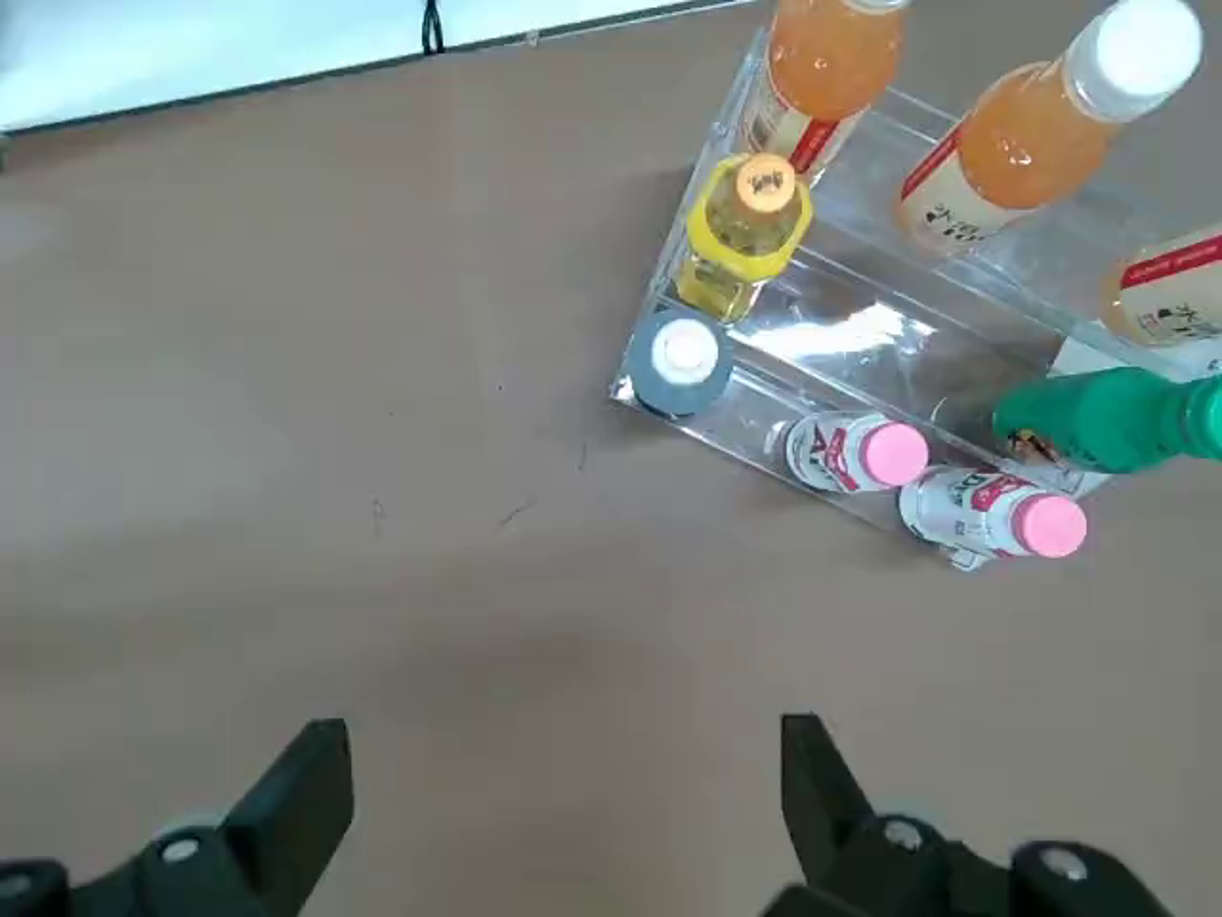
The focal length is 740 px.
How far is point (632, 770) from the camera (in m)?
0.675
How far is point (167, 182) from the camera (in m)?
0.673
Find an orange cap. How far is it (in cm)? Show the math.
Pixel: (766, 182)
Endpoints: (765, 153), (765, 213)
Size in the image = 213 − 153 = 60 px
Actual size ≈ 2.8 cm
Depth = focal length × actual size / size in the image = 740 × 2.8 / 60 = 34.5 cm
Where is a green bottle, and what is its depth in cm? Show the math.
Pixel: (1117, 421)
Endpoints: (1107, 371), (1107, 470)
Size in the image = 470 − 371 = 99 px
Actual size ≈ 5.9 cm
Depth = focal length × actual size / size in the image = 740 × 5.9 / 99 = 44.1 cm
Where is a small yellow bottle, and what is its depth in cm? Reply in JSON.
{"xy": [749, 220], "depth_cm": 36.1}
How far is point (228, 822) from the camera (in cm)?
10.6
